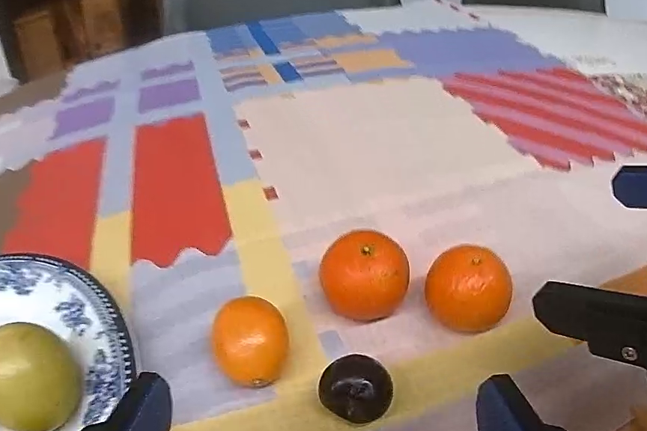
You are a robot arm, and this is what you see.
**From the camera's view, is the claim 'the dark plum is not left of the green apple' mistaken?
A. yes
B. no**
B. no

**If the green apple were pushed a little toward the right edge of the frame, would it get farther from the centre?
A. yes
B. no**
B. no

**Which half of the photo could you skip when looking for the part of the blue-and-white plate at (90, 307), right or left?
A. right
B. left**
A. right

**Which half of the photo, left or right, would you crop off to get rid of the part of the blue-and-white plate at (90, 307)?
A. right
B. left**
B. left

